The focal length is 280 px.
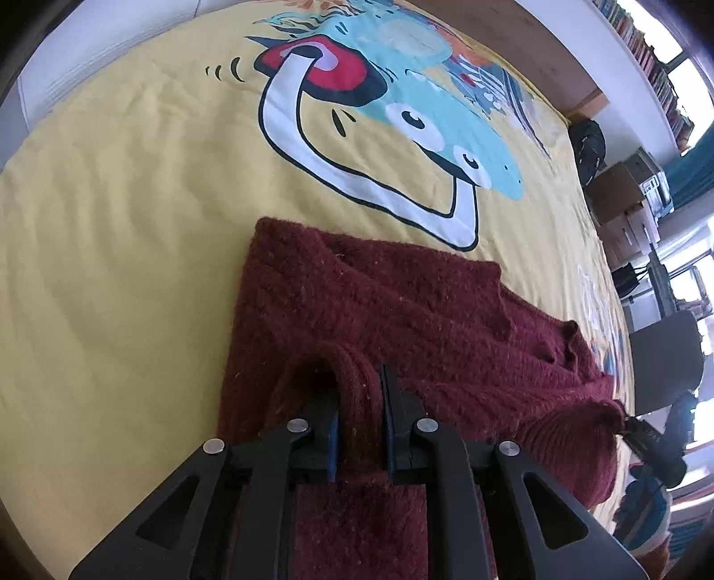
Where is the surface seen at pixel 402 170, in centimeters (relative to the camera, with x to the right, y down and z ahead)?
(4.3, -12.5, 24.1)

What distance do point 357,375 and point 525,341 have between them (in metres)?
0.19

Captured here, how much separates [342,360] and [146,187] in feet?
0.58

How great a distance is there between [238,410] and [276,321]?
0.05 meters

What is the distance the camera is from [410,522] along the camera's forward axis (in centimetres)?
11.3

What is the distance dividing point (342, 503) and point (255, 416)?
60 millimetres

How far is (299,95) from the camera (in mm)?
225

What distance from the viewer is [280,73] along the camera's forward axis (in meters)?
0.23

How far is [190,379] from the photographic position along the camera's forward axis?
0.12m

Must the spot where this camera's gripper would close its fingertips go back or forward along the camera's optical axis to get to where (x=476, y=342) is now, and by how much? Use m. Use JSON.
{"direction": "forward", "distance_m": 0.045}

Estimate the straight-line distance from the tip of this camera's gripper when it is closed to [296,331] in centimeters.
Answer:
3.6

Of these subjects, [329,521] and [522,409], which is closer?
[329,521]

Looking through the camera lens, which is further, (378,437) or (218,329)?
(218,329)

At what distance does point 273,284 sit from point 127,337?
0.09m

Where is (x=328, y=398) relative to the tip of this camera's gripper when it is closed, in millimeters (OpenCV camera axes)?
(-10, 1, -37)

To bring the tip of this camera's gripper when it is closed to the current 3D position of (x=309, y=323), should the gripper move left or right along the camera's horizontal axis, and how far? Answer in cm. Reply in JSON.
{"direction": "left", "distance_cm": 2.4}

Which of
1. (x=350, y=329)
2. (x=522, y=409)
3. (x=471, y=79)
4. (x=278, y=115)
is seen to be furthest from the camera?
(x=471, y=79)

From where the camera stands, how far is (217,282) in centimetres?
14.0

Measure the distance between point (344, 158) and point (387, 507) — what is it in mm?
256

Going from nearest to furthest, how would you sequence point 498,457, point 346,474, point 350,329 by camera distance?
point 498,457, point 346,474, point 350,329

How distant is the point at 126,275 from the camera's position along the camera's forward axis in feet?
0.38

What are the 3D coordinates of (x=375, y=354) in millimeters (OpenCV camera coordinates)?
(9, 28, 140)

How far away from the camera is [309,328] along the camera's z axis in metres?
0.13

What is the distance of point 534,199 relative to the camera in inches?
15.23

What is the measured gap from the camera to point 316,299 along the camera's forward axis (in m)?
0.14

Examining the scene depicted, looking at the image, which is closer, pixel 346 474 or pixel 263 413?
pixel 346 474

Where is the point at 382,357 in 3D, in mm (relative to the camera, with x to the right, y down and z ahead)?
(13, 30, 142)
